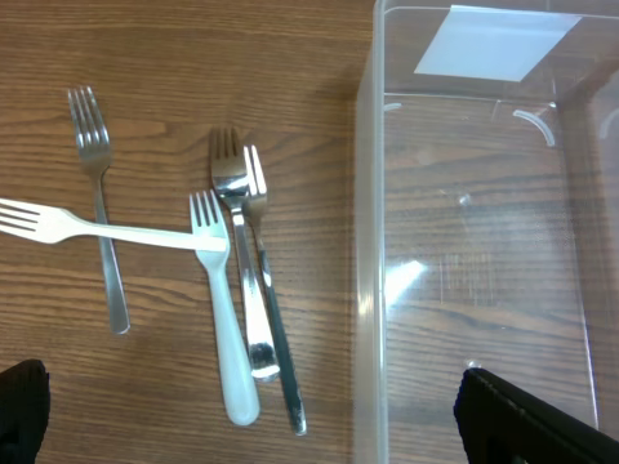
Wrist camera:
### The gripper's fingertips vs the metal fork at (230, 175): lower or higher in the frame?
lower

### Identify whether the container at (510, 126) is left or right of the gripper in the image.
right

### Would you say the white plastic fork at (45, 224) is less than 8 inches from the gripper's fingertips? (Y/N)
N

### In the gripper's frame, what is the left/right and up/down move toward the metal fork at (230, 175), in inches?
0.7 inches to the left and 1.0 inches down

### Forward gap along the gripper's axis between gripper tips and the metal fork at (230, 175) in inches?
8.8 inches

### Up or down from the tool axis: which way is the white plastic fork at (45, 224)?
down

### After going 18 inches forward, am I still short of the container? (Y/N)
N

